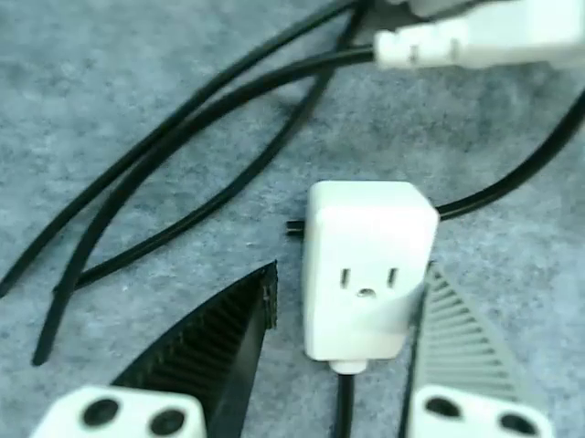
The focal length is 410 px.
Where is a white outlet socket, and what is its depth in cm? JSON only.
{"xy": [366, 265], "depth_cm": 10.2}
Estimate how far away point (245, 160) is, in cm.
11.4
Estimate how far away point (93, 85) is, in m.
0.107
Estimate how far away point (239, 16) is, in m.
0.105
